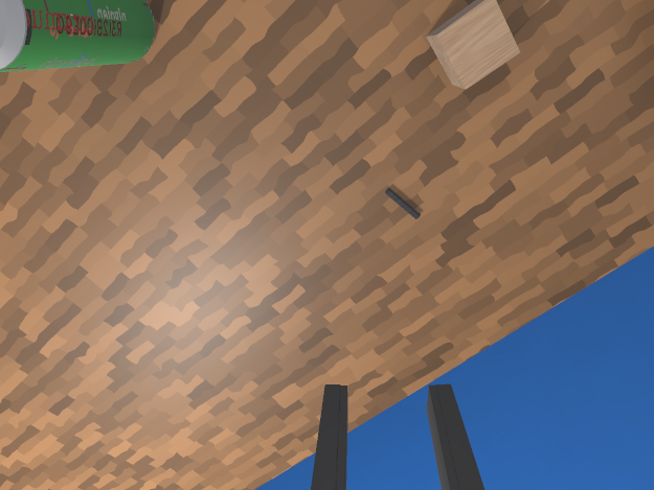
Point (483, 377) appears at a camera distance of 720 millimetres.
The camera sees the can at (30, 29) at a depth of 180 millimetres.
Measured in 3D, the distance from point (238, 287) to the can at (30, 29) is 243 millimetres.
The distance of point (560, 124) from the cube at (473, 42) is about 109 millimetres.
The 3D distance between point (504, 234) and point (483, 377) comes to 465 millimetres.
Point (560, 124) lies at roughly 305 millimetres from the camera.
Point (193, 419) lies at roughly 457 millimetres from the camera.
